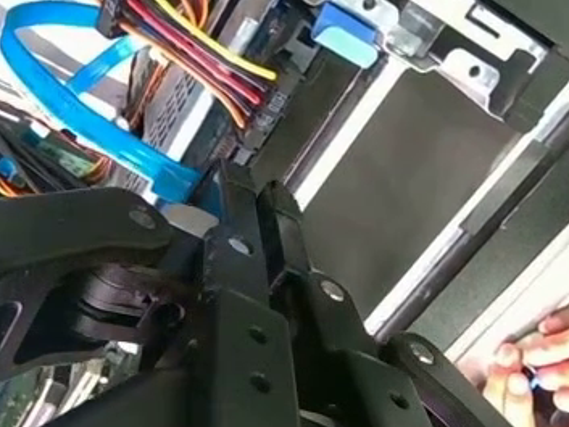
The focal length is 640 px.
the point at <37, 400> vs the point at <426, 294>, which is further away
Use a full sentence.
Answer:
Out of the point at <37, 400> and the point at <426, 294>, the one further from the camera is the point at <37, 400>.
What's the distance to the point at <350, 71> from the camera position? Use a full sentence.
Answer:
The photo places the point at <350, 71> at a depth of 17.8 cm.
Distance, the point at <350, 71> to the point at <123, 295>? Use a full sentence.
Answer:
distance from the point at <350, 71> to the point at <123, 295> is roughly 9.7 cm
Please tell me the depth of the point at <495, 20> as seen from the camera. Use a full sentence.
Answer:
The camera's distance to the point at <495, 20> comes out to 16.2 cm.
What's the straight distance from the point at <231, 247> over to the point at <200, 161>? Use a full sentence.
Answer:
The straight-line distance between the point at <231, 247> and the point at <200, 161> is 6.8 cm.
